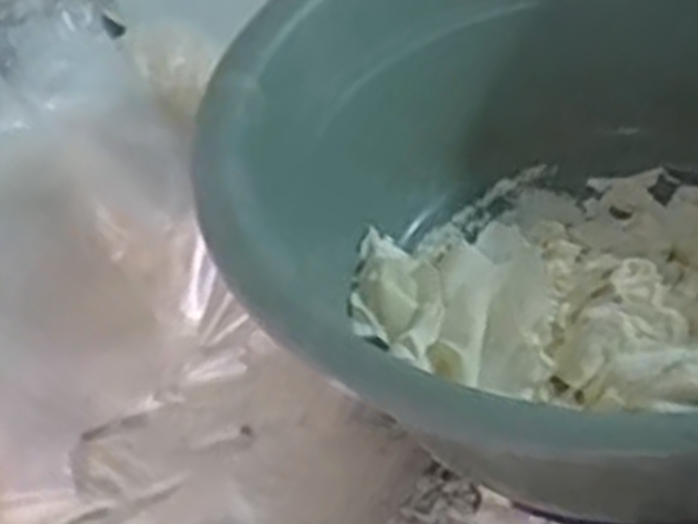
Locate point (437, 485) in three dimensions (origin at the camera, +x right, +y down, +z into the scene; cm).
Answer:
(5.2, 12.9, 68.4)

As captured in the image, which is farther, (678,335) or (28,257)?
(28,257)

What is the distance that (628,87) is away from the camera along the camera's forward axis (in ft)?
2.689

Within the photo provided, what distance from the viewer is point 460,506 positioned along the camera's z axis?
0.673m

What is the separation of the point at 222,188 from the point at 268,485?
0.712ft

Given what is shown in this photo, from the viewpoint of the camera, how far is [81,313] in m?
0.789

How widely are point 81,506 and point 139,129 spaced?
0.257 metres

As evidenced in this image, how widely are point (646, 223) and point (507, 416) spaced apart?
33.5 cm

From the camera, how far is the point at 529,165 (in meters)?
0.851

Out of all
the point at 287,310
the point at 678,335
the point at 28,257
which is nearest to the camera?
the point at 287,310

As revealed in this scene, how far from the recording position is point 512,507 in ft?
2.163

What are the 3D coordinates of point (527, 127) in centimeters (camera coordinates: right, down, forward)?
(12.8, -9.6, 84.2)

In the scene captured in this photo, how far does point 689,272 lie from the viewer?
28.38 inches

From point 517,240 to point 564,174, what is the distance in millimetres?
82

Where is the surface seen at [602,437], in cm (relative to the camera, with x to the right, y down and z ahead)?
(10.4, 7.3, 47.9)

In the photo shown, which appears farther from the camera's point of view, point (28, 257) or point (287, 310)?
point (28, 257)

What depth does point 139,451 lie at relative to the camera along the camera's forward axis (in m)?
0.763

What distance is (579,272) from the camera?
0.744m

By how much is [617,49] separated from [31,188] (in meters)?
0.392

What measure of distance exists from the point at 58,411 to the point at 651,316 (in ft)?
1.149

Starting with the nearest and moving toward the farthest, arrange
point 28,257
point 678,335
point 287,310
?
point 287,310, point 678,335, point 28,257

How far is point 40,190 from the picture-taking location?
79.9 centimetres
